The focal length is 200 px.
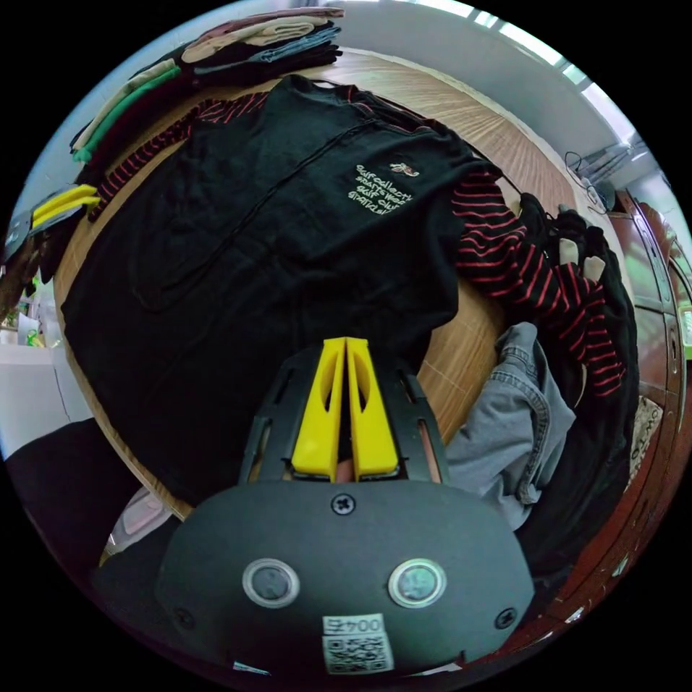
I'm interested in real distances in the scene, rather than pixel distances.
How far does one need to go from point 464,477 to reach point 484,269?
0.177 m

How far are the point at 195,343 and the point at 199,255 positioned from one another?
0.074m

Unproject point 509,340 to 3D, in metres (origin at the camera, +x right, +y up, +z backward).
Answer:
(0.145, 0.006, -0.144)

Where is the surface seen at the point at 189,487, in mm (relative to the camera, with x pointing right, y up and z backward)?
(-137, -121, -116)

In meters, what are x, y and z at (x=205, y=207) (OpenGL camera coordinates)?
(-0.133, 0.132, -0.137)

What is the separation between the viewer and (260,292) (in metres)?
0.139

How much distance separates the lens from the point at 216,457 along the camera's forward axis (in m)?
0.123

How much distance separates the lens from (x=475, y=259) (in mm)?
151

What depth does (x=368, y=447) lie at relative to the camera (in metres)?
0.063

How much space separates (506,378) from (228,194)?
29.2 centimetres

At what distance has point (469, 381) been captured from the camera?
15.6 centimetres

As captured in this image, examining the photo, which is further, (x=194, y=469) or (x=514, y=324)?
(x=514, y=324)

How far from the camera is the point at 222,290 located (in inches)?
5.35

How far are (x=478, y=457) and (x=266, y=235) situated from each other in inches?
9.66

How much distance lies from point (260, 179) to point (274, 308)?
0.441ft

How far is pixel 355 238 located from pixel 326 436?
0.141 metres

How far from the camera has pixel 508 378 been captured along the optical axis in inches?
5.04

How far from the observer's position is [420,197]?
0.135m

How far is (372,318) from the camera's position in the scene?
145mm
